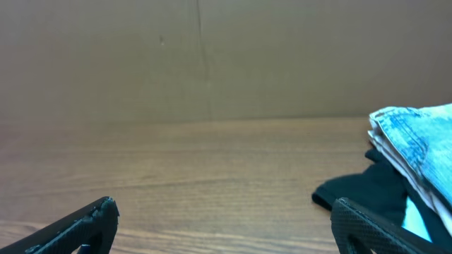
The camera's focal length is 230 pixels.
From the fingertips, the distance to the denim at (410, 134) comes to 39.2 centimeters.
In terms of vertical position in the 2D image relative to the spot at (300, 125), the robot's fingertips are further down.
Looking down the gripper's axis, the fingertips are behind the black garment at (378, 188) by 19.6 centimeters.
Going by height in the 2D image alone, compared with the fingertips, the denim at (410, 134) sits higher.
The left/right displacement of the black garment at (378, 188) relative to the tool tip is 22.6 centimeters right.
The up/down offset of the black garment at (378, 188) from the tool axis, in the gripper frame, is 15.0 centimeters down.
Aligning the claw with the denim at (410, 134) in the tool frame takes 29.0 centimeters right and 8.8 centimeters down.
